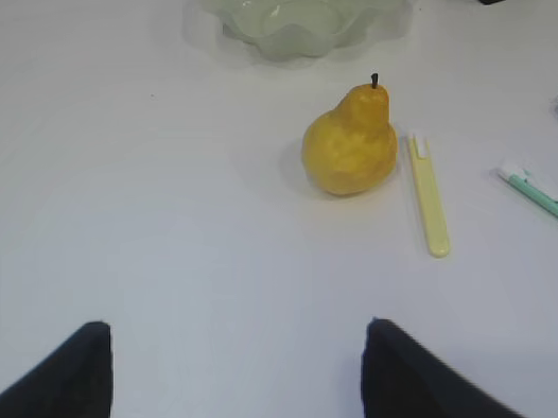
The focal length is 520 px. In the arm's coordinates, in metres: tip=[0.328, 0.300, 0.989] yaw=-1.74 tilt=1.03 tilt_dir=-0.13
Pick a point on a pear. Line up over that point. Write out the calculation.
Pear: at (350, 142)
Spot straight below the gripper: below the image
Offset right in the image: about 0.080 m
Offset up in the image: about 0.241 m
Image right, in the arm's axes = (cos(yaw), sin(yaw)) = (cos(-1.74), sin(-1.74)) = (-0.168, -0.986)
Image up, in the arm's axes = (-sin(yaw), cos(yaw)) = (0.986, -0.168)
Move = offset right * image right + offset up * image up = 0.080 * (-0.168, -0.986) + 0.241 * (0.986, -0.168) = (0.224, -0.119) m
Goal = tip + move = (0.328, 0.300) + (0.224, -0.119) = (0.552, 0.181) m
Length of the move = sqrt(0.224^2 + (-0.119)^2) = 0.254 m
Lined up before the move (within 0.02 m)? 0.254 >= 0.02, so no
